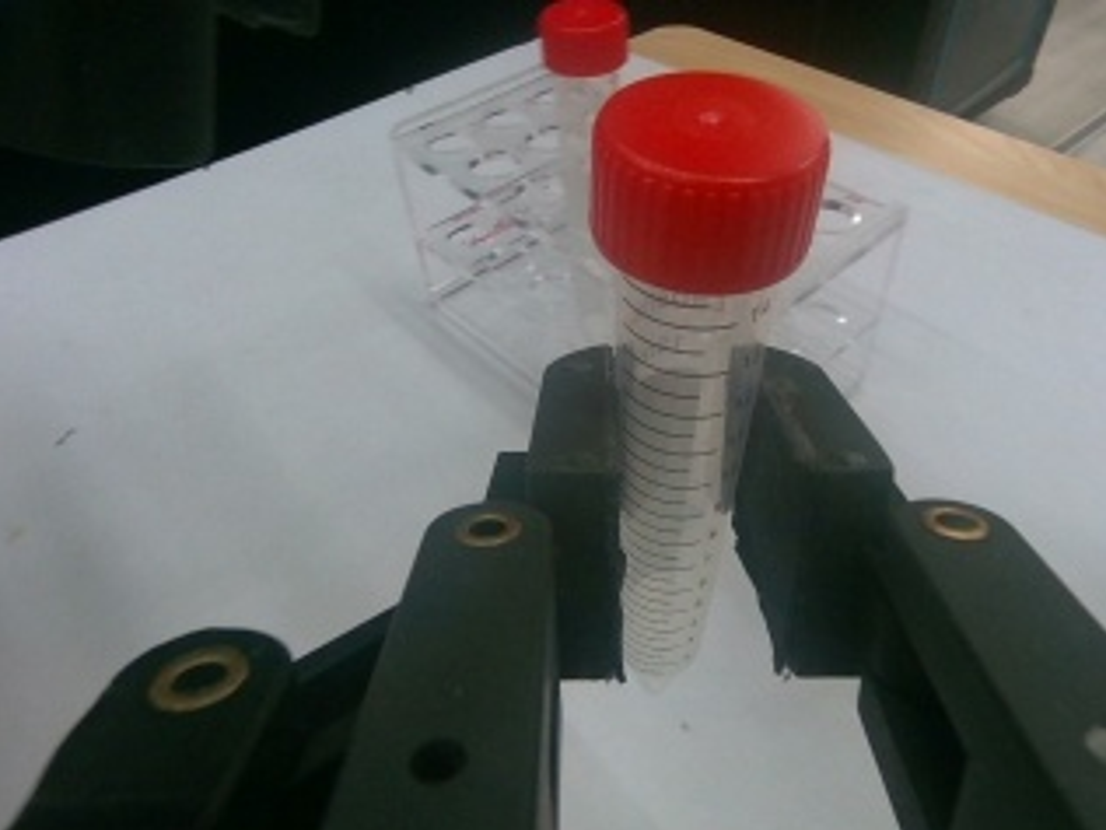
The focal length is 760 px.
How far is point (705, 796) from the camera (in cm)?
18.0
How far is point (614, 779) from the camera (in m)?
0.184
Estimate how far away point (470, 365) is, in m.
0.286
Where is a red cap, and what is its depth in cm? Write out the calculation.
Position in the image: (708, 141)
Endpoints: (596, 183), (820, 183)
Apparent size = 820 - 596 = 224 px
True size ≈ 1.9 cm
Depth = focal length * true size / apparent size = 760 * 1.9 / 224 = 6.4 cm
